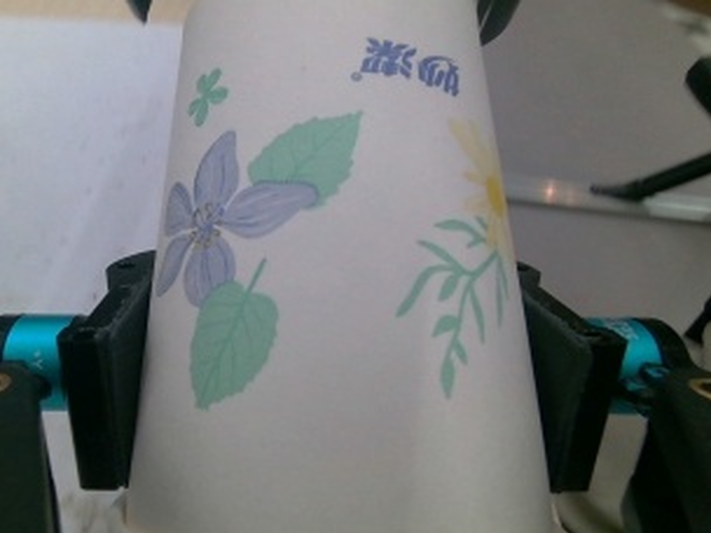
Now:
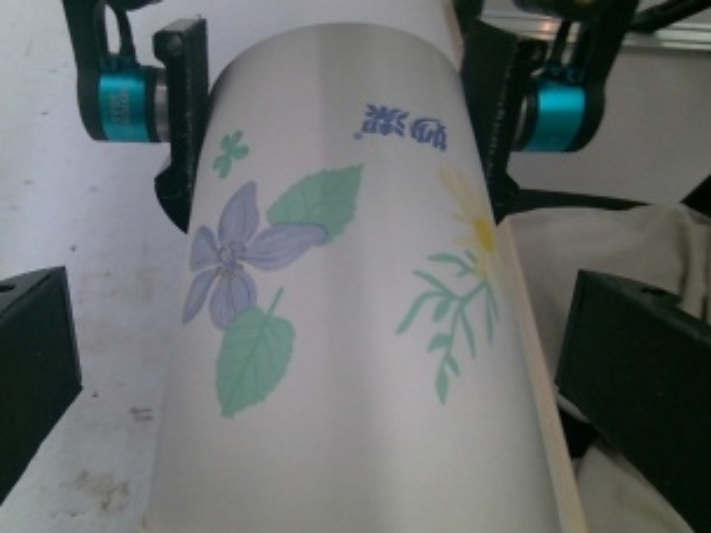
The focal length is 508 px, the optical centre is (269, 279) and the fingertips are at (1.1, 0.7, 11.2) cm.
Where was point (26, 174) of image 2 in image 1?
[66, 234]
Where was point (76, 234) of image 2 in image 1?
[98, 285]
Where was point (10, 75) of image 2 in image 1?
[65, 162]
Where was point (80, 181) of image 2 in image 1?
[110, 244]
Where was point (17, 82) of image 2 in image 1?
[70, 168]
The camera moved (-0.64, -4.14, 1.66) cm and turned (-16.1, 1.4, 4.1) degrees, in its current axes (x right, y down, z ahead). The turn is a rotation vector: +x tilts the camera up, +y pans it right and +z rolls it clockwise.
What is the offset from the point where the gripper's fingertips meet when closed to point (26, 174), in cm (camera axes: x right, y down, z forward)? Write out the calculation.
Same point in image 1: (66, 234)
Lens distortion: small
Without the rotation = (66, 234) rotated by (16.1, -1.4, -4.1) degrees = (30, 98)
Parallax in y = 98 - 174 = -76 px
Pixels from centre = 98 - 279 = -181 px
Depth = (focal length * move down - pixels from centre * move ahead) / parallax = (508 * (-4.14) - (-181) * 1.66) / (-76) = (-2103.12 - (-300.46)) / (-76) = -1802.66 / (-76) = 23.7 cm
Right of the camera = (x - centre x) * depth / focal length = (26 - 269) * 23.7 / 508 = -11.3 cm
Down from the camera = (y - centre y) * depth / focal length = (174 - 279) * 23.7 / 508 = -4.9 cm
From the fingertips = (right, down, depth) - fingertips = (-11.3, -4.9, 23.7) - (1.1, 0.7, 11.2) = (-12.4, -5.6, 12.5) cm
If I closed now, would that point be between the fingertips? no
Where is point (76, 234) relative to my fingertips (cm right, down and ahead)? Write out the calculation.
Same point in image 1: (98, 285)
Lens distortion: small
Without the rotation = (98, 285) rotated by (16.1, -1.4, -4.1) degrees = (74, 152)
Parallax in y = 152 - 234 = -82 px
Pixels from centre = 152 - 279 = -127 px
Depth = (focal length * move down - pixels from centre * move ahead) / parallax = (508 * (-4.14) - (-127) * 1.66) / (-82) = (-2103.12 - (-210.82)) / (-82) = -1892.3 / (-82) = 23.1 cm
Right of the camera = (x - centre x) * depth / focal length = (76 - 269) * 23.1 / 508 = -8.8 cm
Down from the camera = (y - centre y) * depth / focal length = (234 - 279) * 23.1 / 508 = -2.0 cm
From the fingertips = (right, down, depth) - fingertips = (-8.8, -2.0, 23.1) - (1.1, 0.7, 11.2) = (-9.9, -2.7, 11.9) cm
If I closed now, would that point be between the fingertips? no
